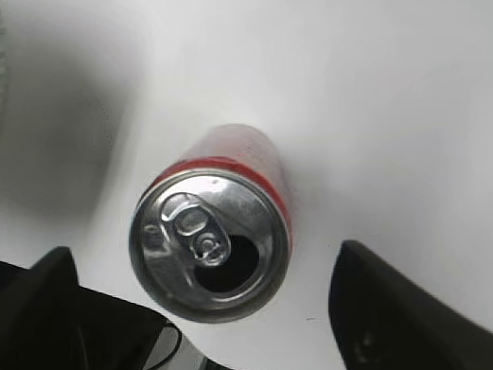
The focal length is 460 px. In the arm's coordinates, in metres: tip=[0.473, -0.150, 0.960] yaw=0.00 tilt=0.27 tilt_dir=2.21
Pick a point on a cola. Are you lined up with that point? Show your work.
Cola: at (213, 240)
Where the gripper would land: (219, 242)
Offset right in the image ≈ -0.002 m
Offset up in the image ≈ 0.000 m
Image right, in the arm's axes = (cos(yaw), sin(yaw)) = (cos(0.00), sin(0.00)) = (1.000, 0.000)
Image up, in the arm's axes = (-sin(yaw), cos(yaw)) = (0.000, 1.000)
Move = offset right × image right + offset up × image up = -0.002 × (1.000, 0.000) + 0.000 × (0.000, 1.000) = (-0.002, 0.000) m
Target = tip + move = (0.473, -0.150) + (-0.002, 0.000) = (0.471, -0.150) m
Length of the move = √((-0.002)² + 0.000²) = 0.002 m
Lined up (within 0.02 m)? 0.002 < 0.02, so yes
